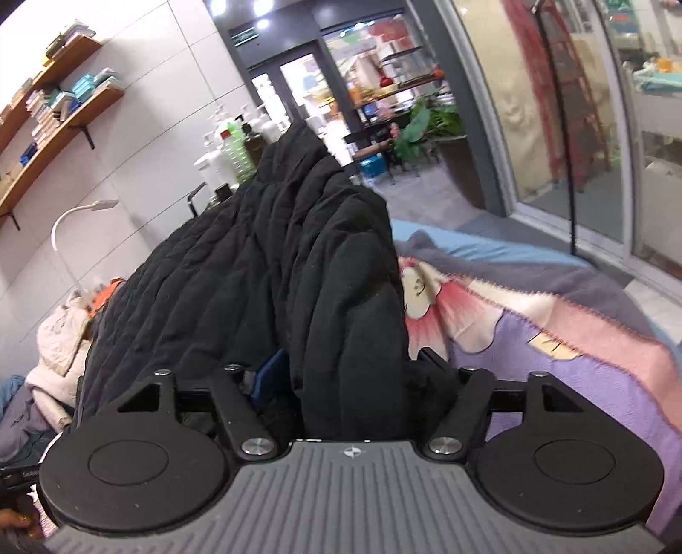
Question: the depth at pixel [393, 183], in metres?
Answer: About 3.02 metres

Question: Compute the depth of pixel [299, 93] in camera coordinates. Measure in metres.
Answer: About 3.61 metres

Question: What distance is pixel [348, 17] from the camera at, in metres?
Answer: About 3.22 metres

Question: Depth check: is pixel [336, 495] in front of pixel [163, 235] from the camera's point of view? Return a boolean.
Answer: True

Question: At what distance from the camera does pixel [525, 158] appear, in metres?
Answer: About 1.42 metres

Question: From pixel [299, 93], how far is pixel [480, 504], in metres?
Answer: About 4.36 metres

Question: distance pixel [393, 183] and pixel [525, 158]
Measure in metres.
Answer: About 1.71 metres

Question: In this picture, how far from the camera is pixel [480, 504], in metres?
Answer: About 0.04 metres

